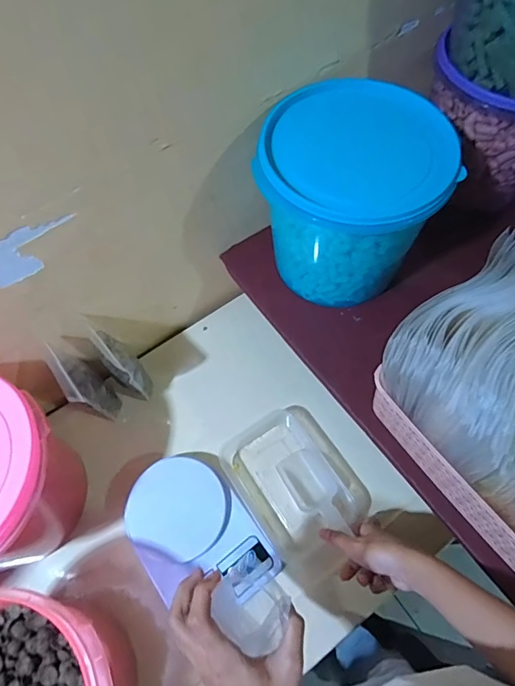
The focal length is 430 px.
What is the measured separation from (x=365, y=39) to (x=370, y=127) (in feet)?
0.381

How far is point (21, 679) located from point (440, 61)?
0.828 metres

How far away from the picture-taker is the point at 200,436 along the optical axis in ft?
2.075

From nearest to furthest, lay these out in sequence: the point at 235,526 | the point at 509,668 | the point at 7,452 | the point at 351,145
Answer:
the point at 509,668, the point at 7,452, the point at 351,145, the point at 235,526

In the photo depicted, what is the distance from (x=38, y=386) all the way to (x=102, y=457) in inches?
5.34

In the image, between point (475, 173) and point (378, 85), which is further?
point (475, 173)

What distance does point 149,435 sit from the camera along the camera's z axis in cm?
66.6

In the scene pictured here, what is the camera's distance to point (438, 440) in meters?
0.410

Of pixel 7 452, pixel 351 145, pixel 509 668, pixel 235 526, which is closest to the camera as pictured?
pixel 509 668

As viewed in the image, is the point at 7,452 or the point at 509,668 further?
the point at 7,452

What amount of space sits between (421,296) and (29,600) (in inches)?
21.16

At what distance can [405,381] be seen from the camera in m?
0.393

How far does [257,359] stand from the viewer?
680 mm

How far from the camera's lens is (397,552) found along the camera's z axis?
434 millimetres

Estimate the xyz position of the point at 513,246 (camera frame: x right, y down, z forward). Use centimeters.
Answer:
(26.3, -9.9, 44.6)

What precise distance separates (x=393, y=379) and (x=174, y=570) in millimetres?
357

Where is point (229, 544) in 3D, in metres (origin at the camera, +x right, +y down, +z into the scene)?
(-0.035, 0.251, 0.541)

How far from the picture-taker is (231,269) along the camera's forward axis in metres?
0.626

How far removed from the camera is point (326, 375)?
53.9cm

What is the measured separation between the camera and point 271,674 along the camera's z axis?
1.027 feet

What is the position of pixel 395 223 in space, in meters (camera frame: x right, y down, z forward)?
(0.144, -0.125, 0.453)

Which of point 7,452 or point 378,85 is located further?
point 378,85

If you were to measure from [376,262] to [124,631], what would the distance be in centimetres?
52.4
